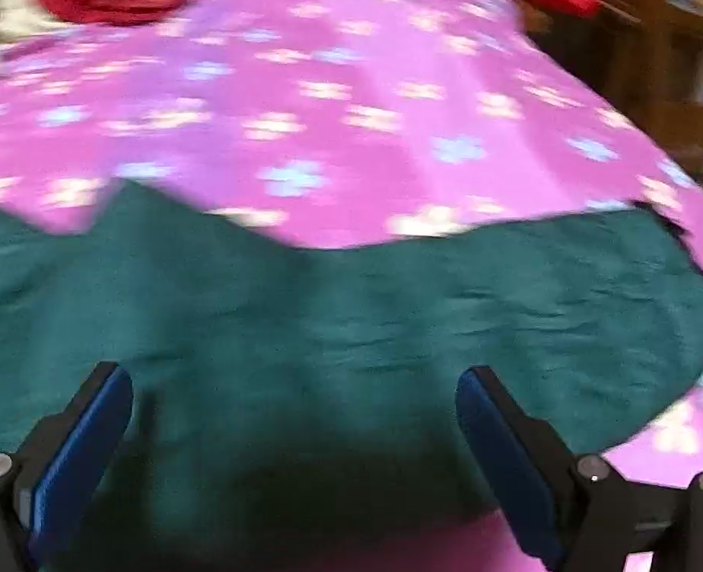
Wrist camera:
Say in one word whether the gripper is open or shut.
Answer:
Open
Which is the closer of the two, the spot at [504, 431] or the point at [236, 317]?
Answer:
the spot at [504, 431]
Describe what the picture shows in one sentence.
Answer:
A gripper with two dark blue-padded fingers is held over a piece of dark green fabric lying on a pink cloth patterned with pale yellow and light blue flowers.
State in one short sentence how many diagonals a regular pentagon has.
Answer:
A regular pentagon has five diagonals.
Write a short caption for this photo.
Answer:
Gripper above dark green fabric
